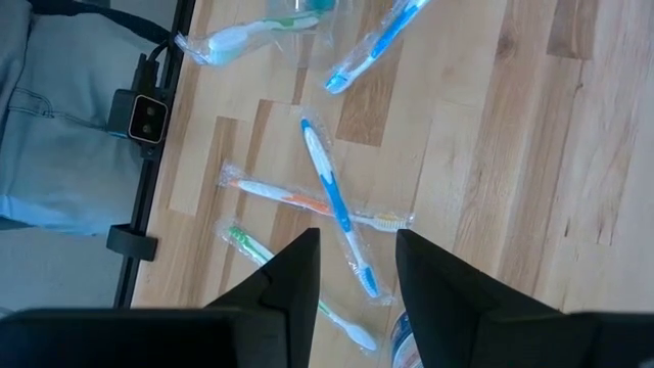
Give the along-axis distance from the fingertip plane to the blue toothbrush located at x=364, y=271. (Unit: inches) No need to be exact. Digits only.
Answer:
7
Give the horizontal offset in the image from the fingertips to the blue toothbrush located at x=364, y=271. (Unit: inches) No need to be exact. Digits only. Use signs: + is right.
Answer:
1
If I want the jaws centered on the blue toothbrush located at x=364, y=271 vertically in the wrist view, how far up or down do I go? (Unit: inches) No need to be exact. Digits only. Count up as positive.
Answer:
-5
